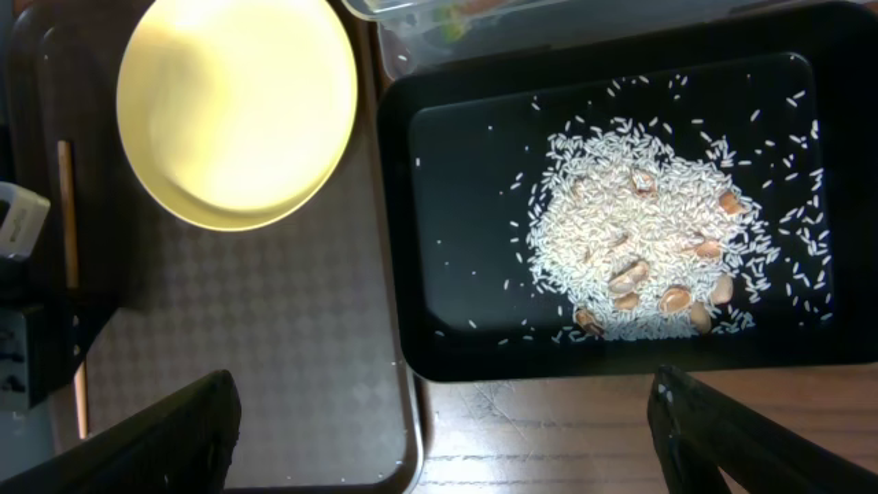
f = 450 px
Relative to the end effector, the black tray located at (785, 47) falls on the right.
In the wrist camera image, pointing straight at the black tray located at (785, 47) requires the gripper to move up.
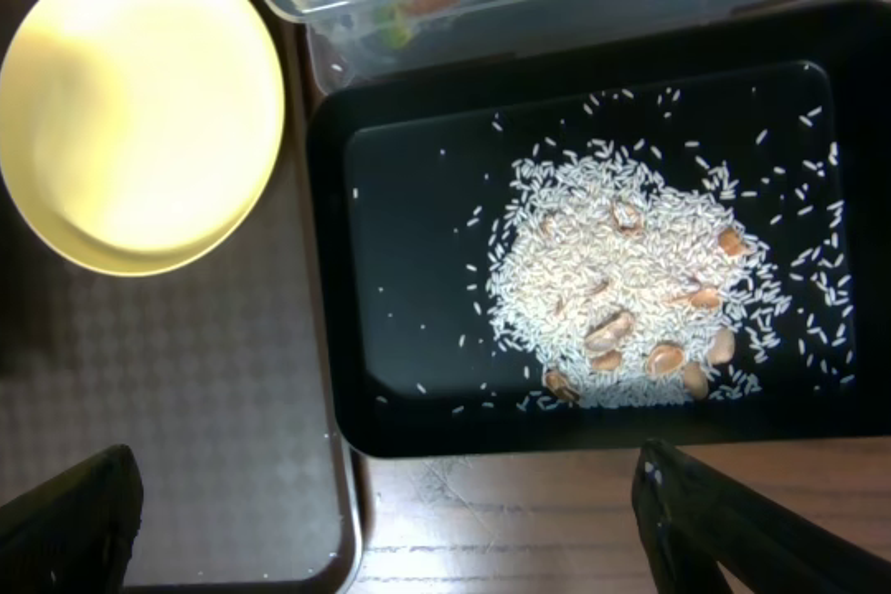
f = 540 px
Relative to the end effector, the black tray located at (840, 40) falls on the right.
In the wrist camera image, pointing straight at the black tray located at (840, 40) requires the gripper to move up.
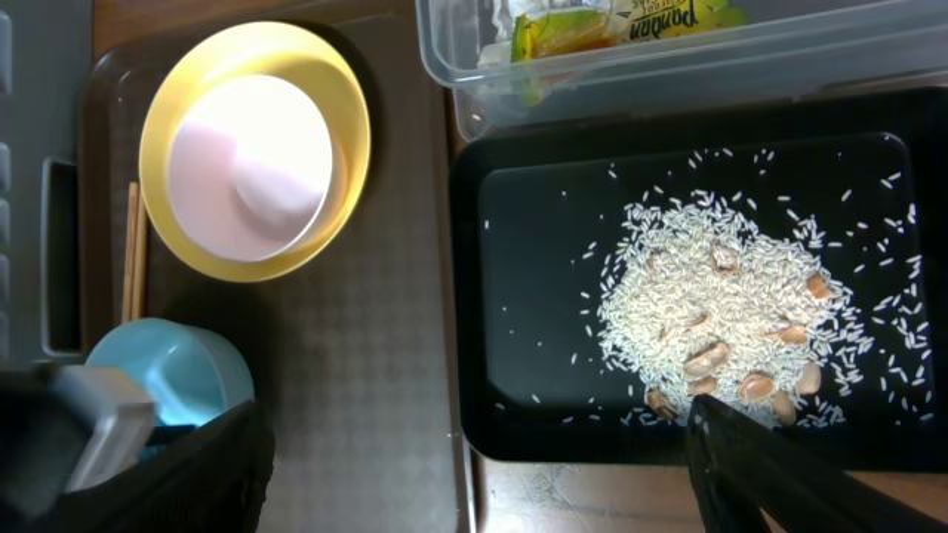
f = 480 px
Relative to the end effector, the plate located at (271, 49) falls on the left.
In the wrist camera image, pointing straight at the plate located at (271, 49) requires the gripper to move up.
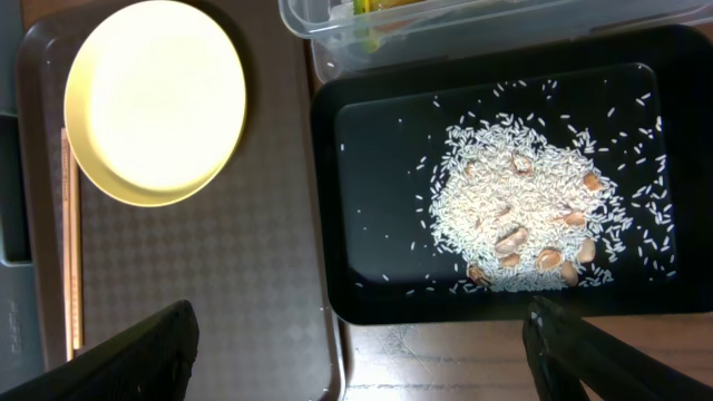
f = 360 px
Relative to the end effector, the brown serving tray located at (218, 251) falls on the left.
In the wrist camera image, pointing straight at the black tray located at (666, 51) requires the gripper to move up.
